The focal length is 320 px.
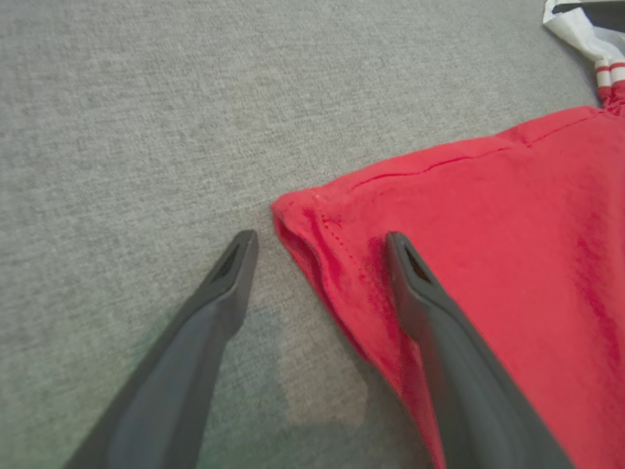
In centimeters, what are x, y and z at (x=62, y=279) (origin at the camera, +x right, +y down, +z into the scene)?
(-6.3, 1.2, 7.9)

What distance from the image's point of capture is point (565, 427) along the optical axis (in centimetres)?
10.8

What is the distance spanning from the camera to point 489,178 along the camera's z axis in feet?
0.43

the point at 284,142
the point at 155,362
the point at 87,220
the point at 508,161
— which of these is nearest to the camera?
the point at 155,362

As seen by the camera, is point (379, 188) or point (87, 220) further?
point (379, 188)

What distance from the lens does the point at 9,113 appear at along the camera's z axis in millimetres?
86

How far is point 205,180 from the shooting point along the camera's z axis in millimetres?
99

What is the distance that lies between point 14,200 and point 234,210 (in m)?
0.06

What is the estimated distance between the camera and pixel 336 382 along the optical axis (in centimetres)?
9.3

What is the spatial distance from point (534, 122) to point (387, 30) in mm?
87

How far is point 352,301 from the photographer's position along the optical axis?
98mm

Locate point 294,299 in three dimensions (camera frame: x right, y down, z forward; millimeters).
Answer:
(-5, 20, 97)

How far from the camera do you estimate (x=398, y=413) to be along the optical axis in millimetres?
96

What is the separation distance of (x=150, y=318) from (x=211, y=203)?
37 mm

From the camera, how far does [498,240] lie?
12.5cm

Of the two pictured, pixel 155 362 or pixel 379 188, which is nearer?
pixel 155 362

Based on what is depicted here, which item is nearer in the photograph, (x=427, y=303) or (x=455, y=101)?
(x=427, y=303)

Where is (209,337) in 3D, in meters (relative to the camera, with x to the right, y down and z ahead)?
(-0.023, 0.023, 0.072)

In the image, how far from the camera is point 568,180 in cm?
14.5

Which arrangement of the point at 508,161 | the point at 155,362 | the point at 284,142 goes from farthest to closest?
the point at 508,161, the point at 284,142, the point at 155,362

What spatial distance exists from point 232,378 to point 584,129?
0.660 feet

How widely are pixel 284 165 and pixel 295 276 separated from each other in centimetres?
3.8

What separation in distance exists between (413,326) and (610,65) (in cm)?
25.4
